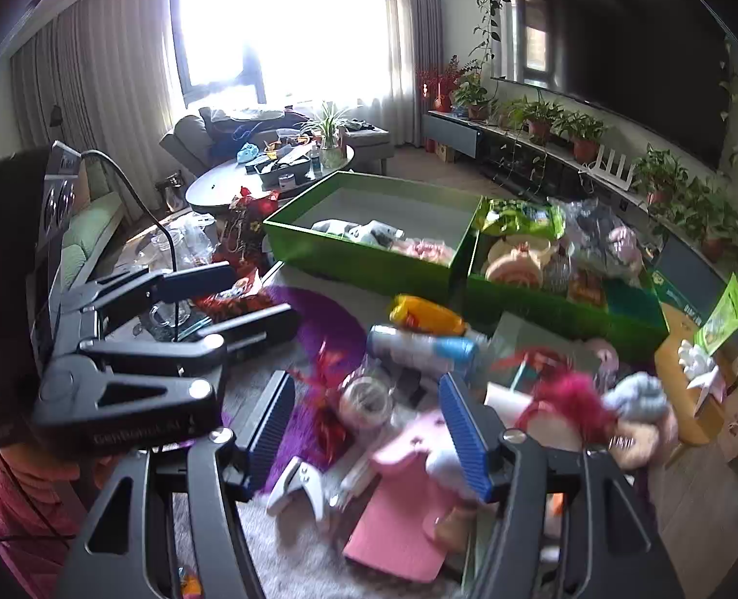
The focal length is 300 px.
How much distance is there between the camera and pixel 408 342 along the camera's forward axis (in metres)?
0.28

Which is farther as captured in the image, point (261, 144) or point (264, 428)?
point (261, 144)

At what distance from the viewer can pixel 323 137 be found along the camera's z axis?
3.216 feet

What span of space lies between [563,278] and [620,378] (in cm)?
14.1

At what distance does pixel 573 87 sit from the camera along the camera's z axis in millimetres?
1039

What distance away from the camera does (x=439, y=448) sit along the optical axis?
188mm

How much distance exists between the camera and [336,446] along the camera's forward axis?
241 millimetres

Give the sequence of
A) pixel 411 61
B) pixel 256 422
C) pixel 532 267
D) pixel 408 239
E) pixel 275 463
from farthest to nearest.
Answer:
pixel 411 61 > pixel 408 239 > pixel 532 267 > pixel 275 463 > pixel 256 422

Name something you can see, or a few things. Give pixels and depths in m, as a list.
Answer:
- tape roll (365,403): 0.232 m
- yellow snack packet (426,318): 0.275 m
- white-and-blue tube (421,349): 0.266 m
- counter (328,293): 0.386 m
- red feathery tuft (574,403): 0.180 m
- pink flat card (401,514): 0.185 m

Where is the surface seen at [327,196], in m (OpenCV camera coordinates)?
(-0.074, -0.186, 0.515)

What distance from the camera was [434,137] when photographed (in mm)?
2183

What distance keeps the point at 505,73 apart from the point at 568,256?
200.8 centimetres

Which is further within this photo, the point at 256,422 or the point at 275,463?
the point at 275,463

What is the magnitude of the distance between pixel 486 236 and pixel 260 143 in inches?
56.75

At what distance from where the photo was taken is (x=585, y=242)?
0.902 ft

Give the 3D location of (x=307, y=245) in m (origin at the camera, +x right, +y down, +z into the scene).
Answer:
(-0.081, -0.072, 0.383)

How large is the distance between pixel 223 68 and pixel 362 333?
259.4 centimetres

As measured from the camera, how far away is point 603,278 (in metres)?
0.28
